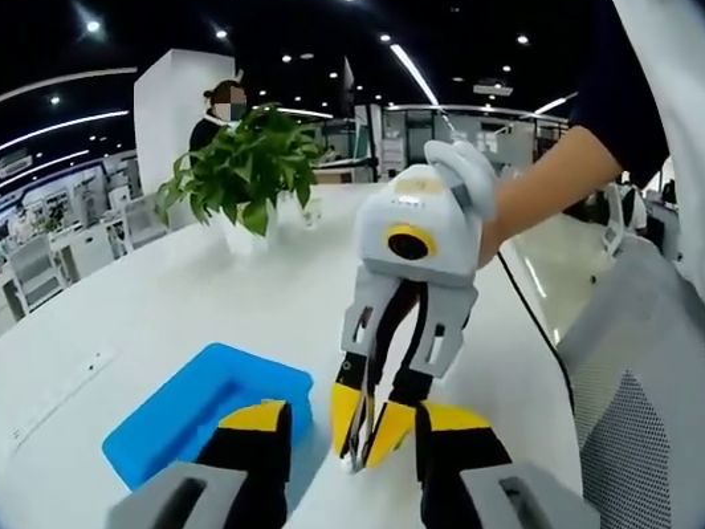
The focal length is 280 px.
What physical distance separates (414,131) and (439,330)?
5.76 m

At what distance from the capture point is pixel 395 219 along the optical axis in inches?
5.55

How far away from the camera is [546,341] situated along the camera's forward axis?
28.4cm

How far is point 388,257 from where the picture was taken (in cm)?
16.5

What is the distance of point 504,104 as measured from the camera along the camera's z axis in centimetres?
438.8

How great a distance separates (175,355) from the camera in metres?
0.30

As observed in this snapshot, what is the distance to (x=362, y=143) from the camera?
1870mm

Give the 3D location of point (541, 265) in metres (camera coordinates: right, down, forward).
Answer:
(1.939, -0.010, 2.409)

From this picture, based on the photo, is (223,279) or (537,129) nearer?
(223,279)

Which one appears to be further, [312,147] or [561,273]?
[561,273]

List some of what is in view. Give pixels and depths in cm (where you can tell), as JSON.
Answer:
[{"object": "potted plant", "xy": [247, 166], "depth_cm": 46.3}, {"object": "blue container", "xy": [187, 409], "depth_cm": 20.7}, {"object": "grey mesh chair", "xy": [664, 409]}]

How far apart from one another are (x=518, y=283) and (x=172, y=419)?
1.729 feet

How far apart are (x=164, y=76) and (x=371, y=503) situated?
12.356 ft

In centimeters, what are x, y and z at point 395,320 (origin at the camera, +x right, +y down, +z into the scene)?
(3.0, 3.9, 19.2)

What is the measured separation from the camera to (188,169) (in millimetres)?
506

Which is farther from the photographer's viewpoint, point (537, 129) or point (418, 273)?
point (537, 129)

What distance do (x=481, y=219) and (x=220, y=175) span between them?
50.7 centimetres

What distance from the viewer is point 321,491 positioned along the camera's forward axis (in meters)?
0.16
